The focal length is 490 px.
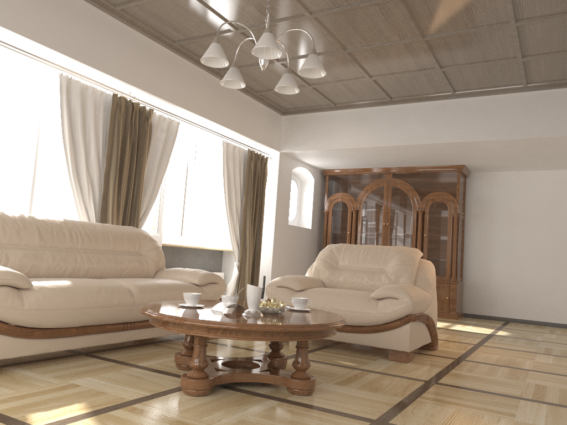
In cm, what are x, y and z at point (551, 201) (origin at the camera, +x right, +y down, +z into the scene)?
(398, -17, 729)

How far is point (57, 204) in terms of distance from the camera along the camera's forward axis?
5261 millimetres

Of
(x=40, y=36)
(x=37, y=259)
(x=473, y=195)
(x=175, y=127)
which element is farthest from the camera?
(x=473, y=195)

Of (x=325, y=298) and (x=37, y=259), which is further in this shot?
(x=325, y=298)

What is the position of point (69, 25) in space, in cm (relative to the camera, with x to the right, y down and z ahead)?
(-184, -161, 421)

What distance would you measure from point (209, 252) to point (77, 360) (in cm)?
438

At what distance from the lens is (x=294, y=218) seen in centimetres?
825

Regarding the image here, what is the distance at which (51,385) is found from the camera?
2.42m

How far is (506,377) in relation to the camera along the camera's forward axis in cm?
336

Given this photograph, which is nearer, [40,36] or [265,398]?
[265,398]

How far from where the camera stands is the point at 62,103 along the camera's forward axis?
4372mm

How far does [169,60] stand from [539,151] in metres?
4.69

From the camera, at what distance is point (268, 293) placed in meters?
4.23

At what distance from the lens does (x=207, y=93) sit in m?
5.85

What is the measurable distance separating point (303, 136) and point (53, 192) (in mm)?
3493

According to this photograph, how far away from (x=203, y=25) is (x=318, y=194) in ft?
14.0

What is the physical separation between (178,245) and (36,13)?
3.24 m

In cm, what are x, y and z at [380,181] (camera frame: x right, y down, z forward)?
(159, -51, 803)

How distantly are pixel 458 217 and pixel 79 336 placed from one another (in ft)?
19.5

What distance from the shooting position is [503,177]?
7.65m

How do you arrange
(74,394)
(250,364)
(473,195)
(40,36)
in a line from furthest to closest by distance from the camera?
(473,195) → (40,36) → (250,364) → (74,394)

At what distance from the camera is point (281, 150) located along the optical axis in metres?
7.35
